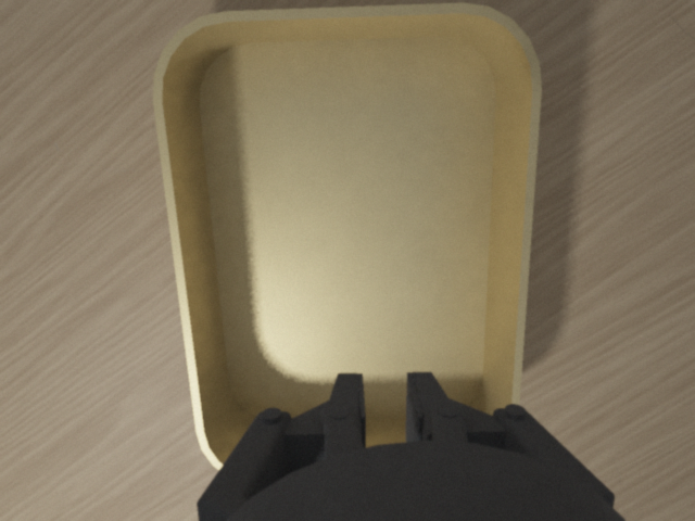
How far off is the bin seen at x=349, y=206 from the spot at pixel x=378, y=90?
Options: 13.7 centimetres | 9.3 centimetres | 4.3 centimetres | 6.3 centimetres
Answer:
6.3 centimetres
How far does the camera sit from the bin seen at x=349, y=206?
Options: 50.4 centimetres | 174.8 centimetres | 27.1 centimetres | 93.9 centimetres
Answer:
27.1 centimetres
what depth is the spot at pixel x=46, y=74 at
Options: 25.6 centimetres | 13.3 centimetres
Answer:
25.6 centimetres
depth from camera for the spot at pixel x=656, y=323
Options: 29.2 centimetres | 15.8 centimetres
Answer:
29.2 centimetres
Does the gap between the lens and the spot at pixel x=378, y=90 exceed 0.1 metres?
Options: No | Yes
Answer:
Yes
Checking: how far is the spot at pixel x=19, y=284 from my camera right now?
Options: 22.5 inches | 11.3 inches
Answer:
11.3 inches
